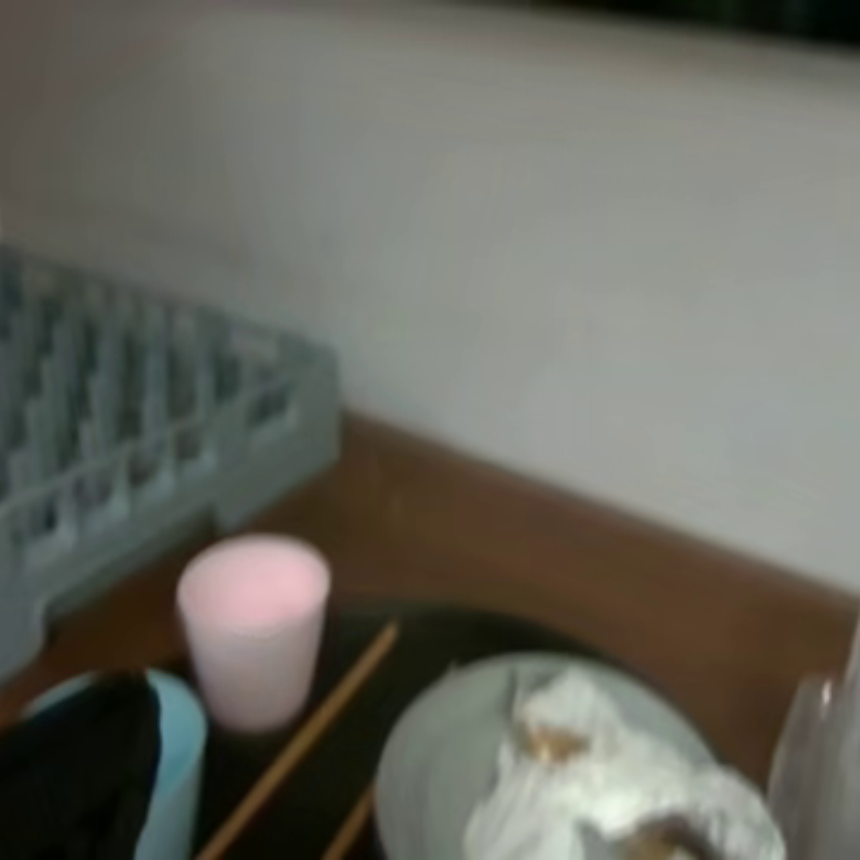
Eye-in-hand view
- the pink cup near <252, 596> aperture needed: 6.8cm
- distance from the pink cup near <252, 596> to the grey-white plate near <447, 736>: 13.7cm
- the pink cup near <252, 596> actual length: 10.6cm
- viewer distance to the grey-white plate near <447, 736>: 44.4cm
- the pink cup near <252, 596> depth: 43.5cm
